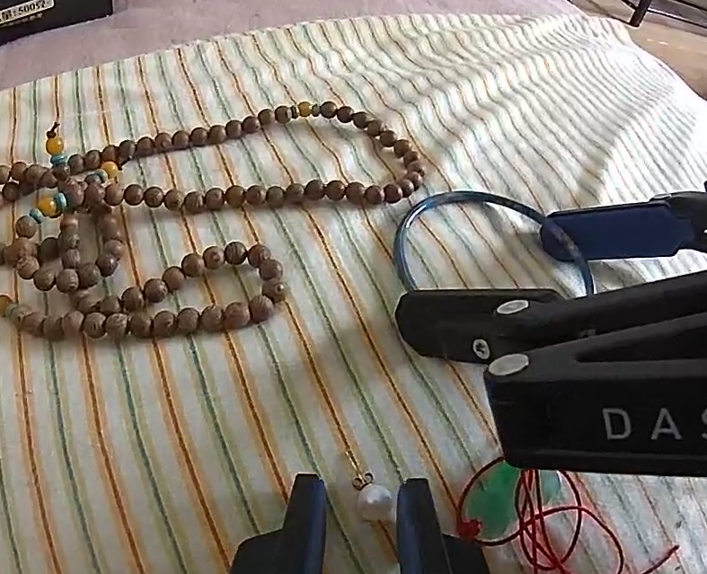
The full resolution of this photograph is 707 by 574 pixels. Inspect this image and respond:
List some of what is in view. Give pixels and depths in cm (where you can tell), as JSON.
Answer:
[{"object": "red cord", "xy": [532, 516]}, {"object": "small white pearl drop", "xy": [372, 503], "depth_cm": 12.0}]

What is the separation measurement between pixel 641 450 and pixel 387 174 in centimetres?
13.8

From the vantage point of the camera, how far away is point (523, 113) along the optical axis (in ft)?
0.783

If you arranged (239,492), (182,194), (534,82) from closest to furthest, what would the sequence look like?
1. (239,492)
2. (182,194)
3. (534,82)

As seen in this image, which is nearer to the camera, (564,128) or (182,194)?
(182,194)

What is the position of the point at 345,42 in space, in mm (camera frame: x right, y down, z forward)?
(-4, -123, 260)

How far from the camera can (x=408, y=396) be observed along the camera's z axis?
142 millimetres

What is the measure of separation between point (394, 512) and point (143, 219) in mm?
115

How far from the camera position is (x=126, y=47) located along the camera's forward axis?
0.787 feet

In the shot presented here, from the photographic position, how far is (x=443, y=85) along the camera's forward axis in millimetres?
239

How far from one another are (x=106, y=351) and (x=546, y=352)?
108 millimetres

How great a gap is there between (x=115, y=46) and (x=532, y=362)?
0.250 meters

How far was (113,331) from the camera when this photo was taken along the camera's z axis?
13.5 centimetres

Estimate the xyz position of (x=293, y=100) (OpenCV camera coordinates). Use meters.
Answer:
(-0.024, -0.077, 0.217)

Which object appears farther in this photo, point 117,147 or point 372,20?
point 372,20

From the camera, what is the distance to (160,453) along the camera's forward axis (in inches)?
4.73

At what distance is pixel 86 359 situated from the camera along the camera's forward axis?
132 mm

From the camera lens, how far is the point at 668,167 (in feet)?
0.801
